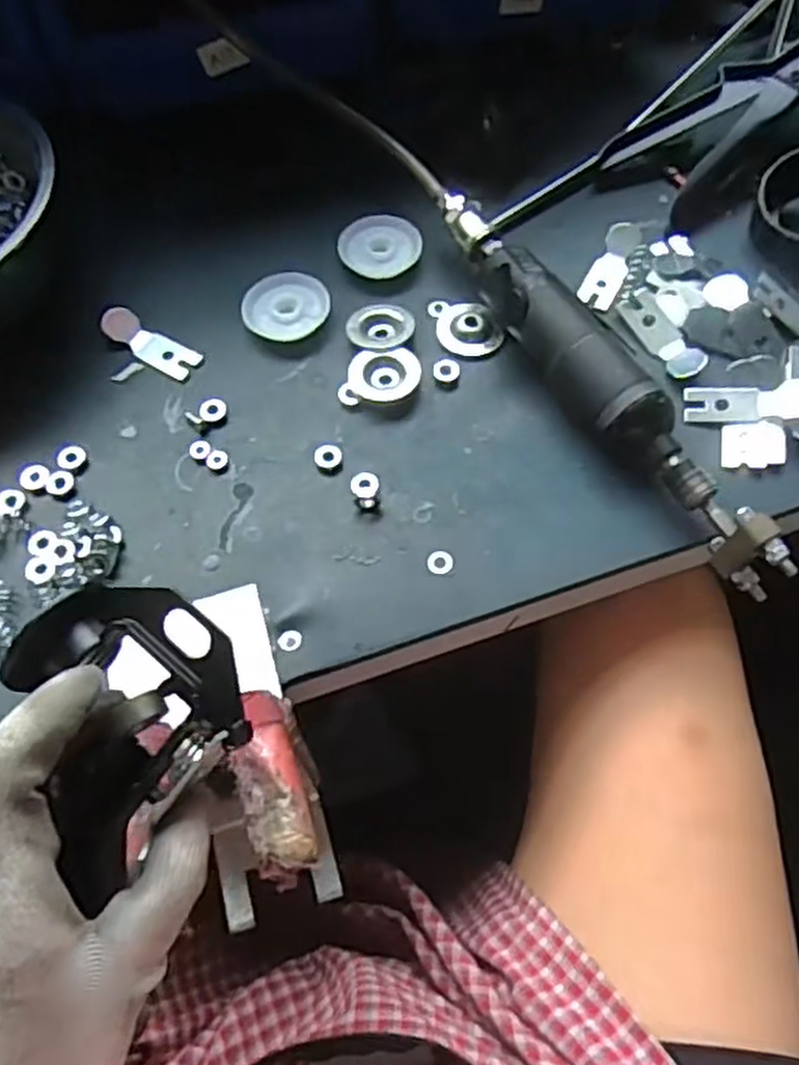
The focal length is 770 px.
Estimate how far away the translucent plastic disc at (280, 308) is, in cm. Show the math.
Opposite edges: (240, 308), (331, 308)
Real span: about 5.4 cm
Span in the image = 331 - 240 = 91 px
Depth = focal length * real span / span in the image = 770 * 5.4 / 91 = 45.7 cm
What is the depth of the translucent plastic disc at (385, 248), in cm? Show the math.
Opposite edges: (336, 247), (423, 247)
Real span: about 5.3 cm
Span in the image = 423 - 336 = 87 px
Depth = focal length * real span / span in the image = 770 * 5.3 / 87 = 46.9 cm
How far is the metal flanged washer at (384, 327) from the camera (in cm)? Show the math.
Opposite edges: (345, 327), (415, 327)
Real span: about 4.0 cm
Span in the image = 415 - 345 = 70 px
Depth = focal length * real span / span in the image = 770 * 4.0 / 70 = 44.0 cm
